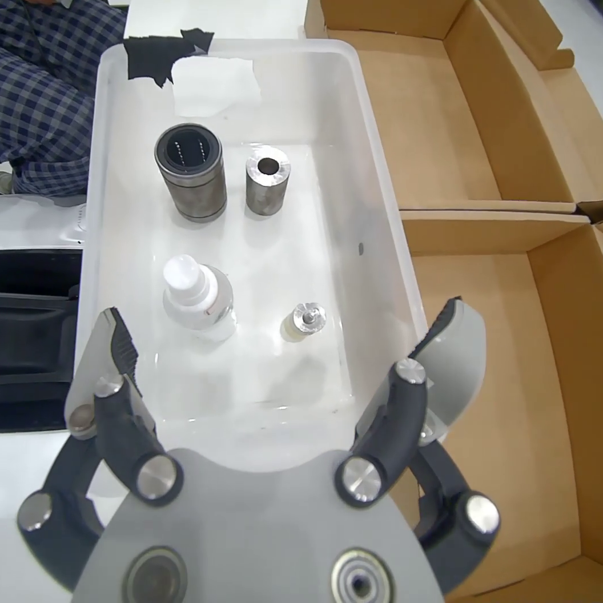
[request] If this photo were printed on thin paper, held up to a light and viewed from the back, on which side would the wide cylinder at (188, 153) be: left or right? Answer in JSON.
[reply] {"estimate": "right"}
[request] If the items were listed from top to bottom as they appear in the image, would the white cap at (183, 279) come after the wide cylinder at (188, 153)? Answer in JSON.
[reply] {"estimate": "yes"}
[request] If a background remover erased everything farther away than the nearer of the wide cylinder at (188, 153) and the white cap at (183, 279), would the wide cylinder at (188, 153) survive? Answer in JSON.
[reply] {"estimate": "no"}
